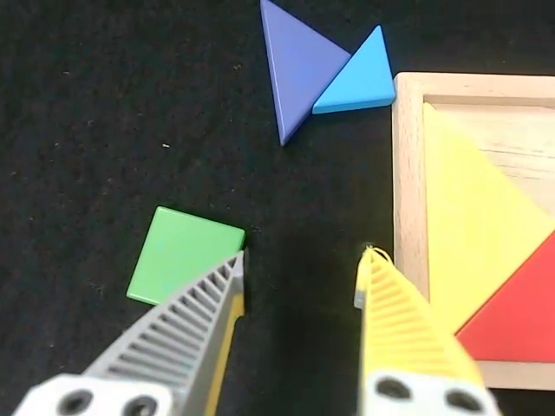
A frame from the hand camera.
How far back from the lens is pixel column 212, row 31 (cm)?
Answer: Approximately 17.8 centimeters.
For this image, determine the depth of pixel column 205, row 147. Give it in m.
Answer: Approximately 0.166 meters.
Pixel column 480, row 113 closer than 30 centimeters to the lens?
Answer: Yes.
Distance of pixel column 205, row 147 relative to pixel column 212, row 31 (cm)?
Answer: Approximately 5.5 centimeters.
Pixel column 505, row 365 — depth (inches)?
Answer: Approximately 5.6 inches.
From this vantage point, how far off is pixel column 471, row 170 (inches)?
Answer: Approximately 6.3 inches.
